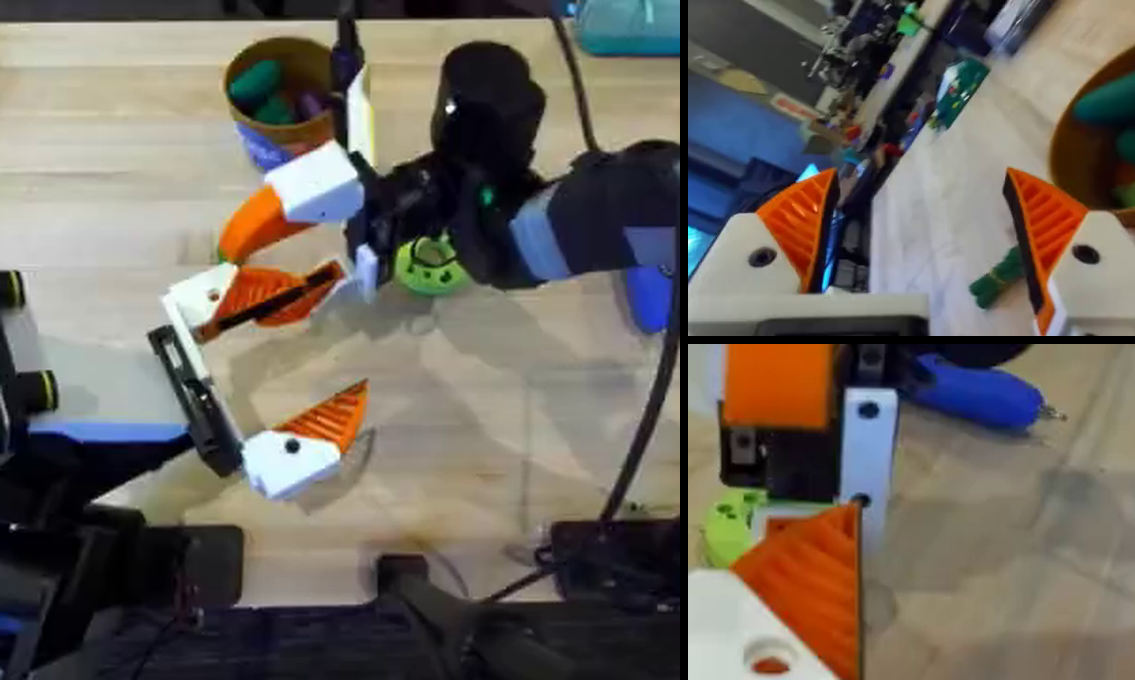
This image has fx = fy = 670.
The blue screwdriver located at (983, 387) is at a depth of 0.558 meters.
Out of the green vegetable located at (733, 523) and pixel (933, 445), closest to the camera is the green vegetable located at (733, 523).
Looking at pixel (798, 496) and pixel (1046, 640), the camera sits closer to pixel (798, 496).
